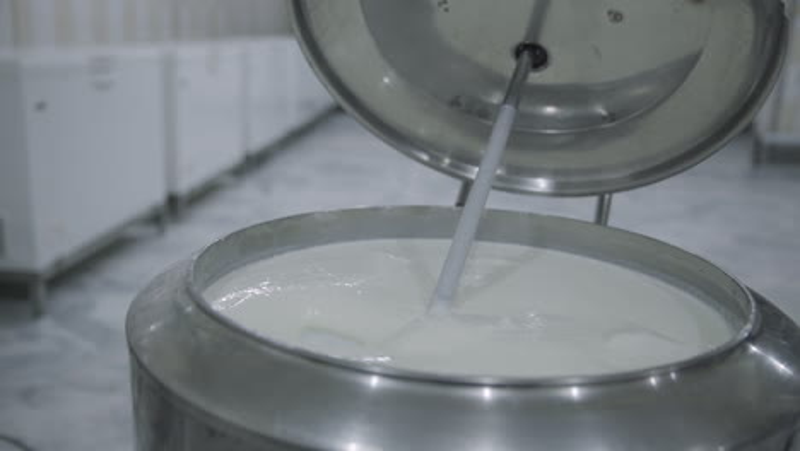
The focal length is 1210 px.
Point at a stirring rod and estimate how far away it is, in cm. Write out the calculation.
Position in the image: (481, 190)
Opposite edges: (436, 310), (529, 53)
Apparent size = sqrt((529 - 436)**2 + (310 - 53)**2) = 273 px
True size ~ 32.0 cm
Distance = focal length * true size / apparent size = 1210 * 32.0 / 273 = 141.8 cm
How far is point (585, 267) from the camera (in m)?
1.561
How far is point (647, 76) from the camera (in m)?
1.501
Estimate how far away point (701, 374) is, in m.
1.105
